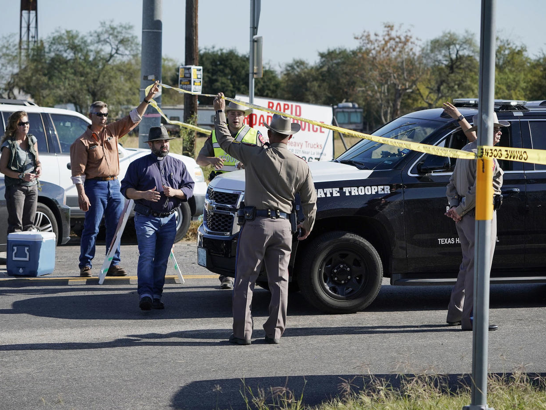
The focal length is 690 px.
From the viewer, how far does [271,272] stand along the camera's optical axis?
574 centimetres

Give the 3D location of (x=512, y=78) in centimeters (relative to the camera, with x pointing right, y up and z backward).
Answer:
(2097, 1109, -6049)

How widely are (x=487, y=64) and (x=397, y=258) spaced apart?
3.46 metres

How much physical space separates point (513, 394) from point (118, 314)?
393cm

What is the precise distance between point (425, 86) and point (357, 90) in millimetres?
8451

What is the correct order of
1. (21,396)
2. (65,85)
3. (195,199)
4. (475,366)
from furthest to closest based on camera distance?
(65,85), (195,199), (21,396), (475,366)

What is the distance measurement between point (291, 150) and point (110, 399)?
9695 mm

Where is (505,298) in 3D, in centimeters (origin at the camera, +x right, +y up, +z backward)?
(260, -105, -772)

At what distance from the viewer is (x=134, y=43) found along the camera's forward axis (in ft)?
221

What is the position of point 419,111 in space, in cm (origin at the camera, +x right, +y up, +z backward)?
(163, 104, -768)

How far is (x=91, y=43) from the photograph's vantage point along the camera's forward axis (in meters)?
65.6

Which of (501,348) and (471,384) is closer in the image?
(471,384)

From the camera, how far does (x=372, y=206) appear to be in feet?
21.6

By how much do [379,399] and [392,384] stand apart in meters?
0.50

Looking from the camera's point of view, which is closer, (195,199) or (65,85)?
(195,199)

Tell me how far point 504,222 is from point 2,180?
20.4ft

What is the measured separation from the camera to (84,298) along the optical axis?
7.43 metres

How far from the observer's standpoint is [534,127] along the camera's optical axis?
23.0 feet

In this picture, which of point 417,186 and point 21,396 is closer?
point 21,396

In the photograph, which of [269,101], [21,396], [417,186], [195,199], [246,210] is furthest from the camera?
[269,101]

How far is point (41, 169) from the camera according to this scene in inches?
354

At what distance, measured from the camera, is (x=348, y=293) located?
677cm

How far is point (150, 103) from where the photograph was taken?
7756mm
